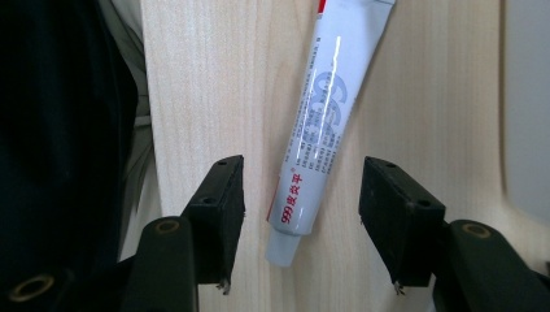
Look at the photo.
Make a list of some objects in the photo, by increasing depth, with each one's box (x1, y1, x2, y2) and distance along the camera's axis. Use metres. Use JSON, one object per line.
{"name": "white ointment tube", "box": [266, 0, 394, 266], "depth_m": 0.125}
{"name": "white plastic object", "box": [503, 0, 550, 222], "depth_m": 0.126}
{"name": "black cloth", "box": [0, 0, 138, 290], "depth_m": 0.187}

